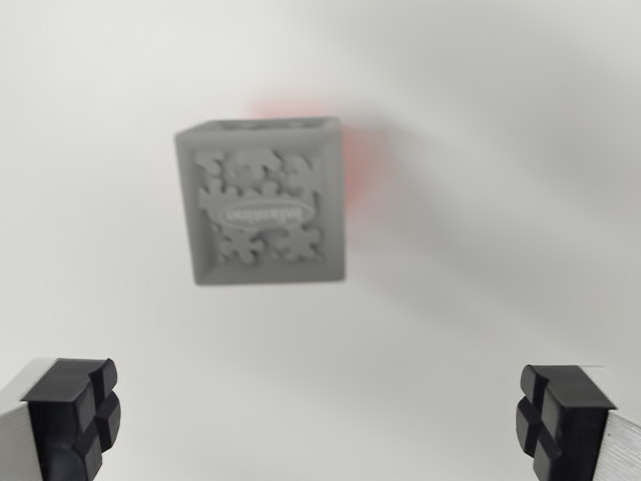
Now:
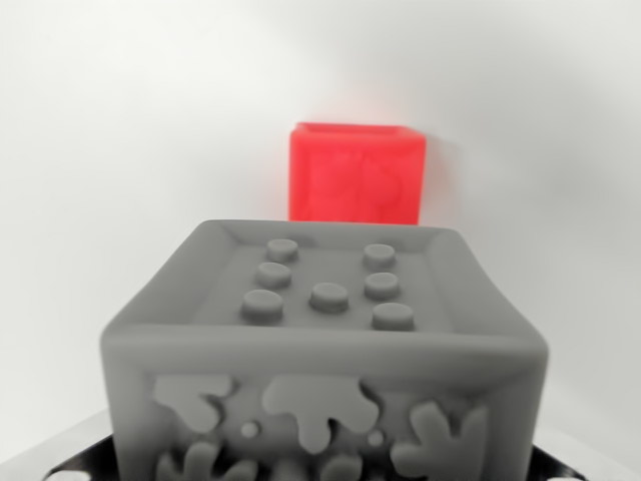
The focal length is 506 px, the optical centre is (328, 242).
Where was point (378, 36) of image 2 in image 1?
[299, 40]
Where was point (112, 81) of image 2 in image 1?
[61, 98]
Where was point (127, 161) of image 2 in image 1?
[81, 170]
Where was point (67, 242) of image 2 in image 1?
[34, 247]
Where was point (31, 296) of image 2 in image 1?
[6, 299]
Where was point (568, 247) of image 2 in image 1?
[496, 225]
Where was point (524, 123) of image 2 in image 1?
[443, 112]
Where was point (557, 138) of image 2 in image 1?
[475, 124]
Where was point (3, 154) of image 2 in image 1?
out of view
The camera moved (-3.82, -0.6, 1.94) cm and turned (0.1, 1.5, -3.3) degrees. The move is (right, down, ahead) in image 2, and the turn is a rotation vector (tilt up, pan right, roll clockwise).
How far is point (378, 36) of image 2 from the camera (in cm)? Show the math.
Match in image 1: (299, 40)
Lens distortion: small
Without the rotation = (299, 40) rotated by (-0.1, -1.5, 3.3) degrees = (297, 39)
Disparity in x = 297 - 378 = -81 px
Pixels from centre = 297 - 328 = -31 px
Depth = (focal length · move right - pixels from centre · move ahead) / disparity = (506 · (-3.82) - (-31) · 1.94) / (-81) = (-1932.92 - (-60.14)) / (-81) = -1872.78 / (-81) = 23.1 cm
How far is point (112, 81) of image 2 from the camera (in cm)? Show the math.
Match in image 1: (61, 98)
Lens distortion: small
Without the rotation = (61, 98) rotated by (-0.1, -1.5, 3.3) degrees = (53, 81)
Disparity in x = 53 - 112 = -59 px
Pixels from centre = 53 - 328 = -275 px
Depth = (focal length · move right - pixels from centre · move ahead) / disparity = (506 · (-3.82) - (-275) · 1.94) / (-59) = (-1932.92 - (-533.5)) / (-59) = -1399.42 / (-59) = 23.7 cm
